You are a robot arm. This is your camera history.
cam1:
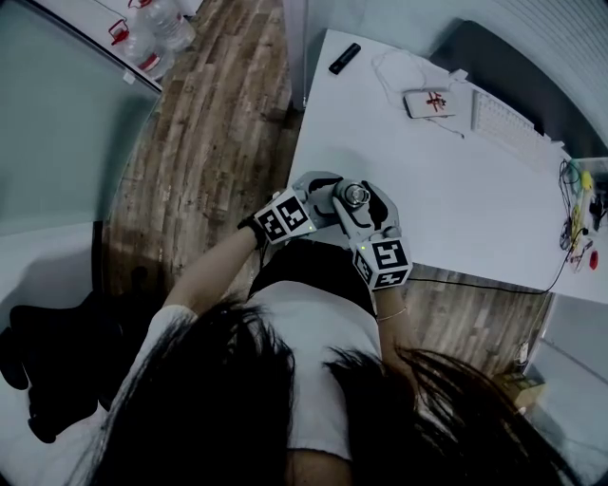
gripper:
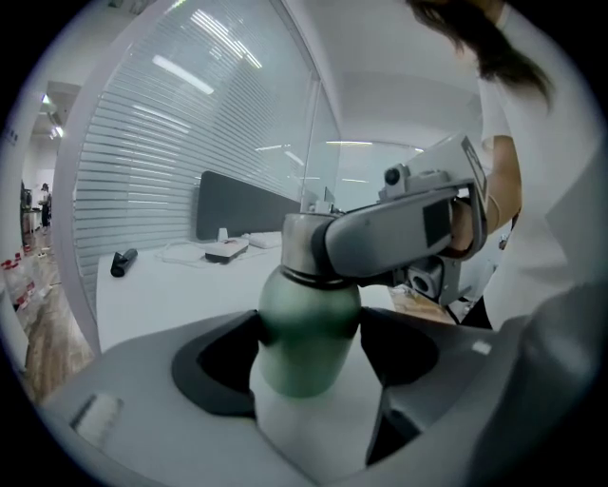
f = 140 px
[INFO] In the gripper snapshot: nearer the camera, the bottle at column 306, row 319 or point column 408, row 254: point column 408, row 254
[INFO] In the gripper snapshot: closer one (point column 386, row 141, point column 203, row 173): point column 203, row 173
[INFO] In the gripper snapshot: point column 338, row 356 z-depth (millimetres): 94
